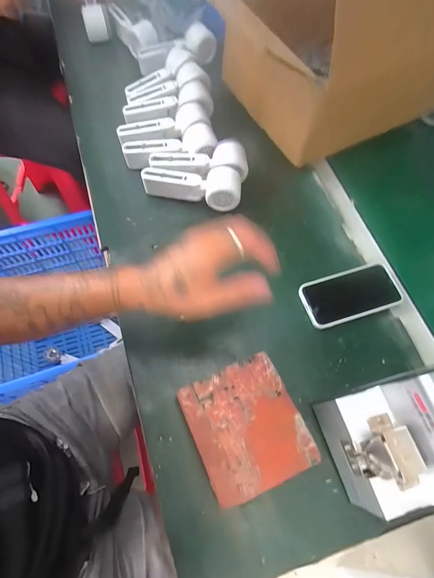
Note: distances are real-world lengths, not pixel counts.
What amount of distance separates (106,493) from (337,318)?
1.523 ft

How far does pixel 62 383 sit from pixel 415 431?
55.3cm

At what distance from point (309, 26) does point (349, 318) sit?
1.819 feet

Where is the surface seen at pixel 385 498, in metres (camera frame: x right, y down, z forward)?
(0.173, 0.217, 0.298)

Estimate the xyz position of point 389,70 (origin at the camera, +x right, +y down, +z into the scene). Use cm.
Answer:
(25.8, -32.6, 50.1)

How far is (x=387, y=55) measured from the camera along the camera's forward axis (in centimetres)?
48.5

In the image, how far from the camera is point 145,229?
0.821 metres

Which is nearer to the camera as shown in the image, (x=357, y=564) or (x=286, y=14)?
(x=357, y=564)

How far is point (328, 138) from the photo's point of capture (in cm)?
57.8

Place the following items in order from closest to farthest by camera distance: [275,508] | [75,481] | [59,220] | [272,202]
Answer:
[275,508] → [75,481] → [272,202] → [59,220]

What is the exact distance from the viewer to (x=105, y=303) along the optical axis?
33.1 cm

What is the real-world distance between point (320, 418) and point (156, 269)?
10.72 inches

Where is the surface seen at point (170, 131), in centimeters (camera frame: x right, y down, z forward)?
(-8.7, -28.2, 56.8)

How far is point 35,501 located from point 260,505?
0.902 feet

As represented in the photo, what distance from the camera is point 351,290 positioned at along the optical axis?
47.6 cm

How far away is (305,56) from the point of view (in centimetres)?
65.8

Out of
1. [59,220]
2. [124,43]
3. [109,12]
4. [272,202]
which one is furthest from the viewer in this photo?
[59,220]

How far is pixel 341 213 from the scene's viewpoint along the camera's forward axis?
0.542m

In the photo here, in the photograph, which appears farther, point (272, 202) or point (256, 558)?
point (272, 202)

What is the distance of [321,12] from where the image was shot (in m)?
0.609

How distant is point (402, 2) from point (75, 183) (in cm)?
119.3

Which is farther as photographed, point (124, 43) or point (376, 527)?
point (124, 43)

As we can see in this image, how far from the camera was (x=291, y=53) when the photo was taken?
0.651 meters
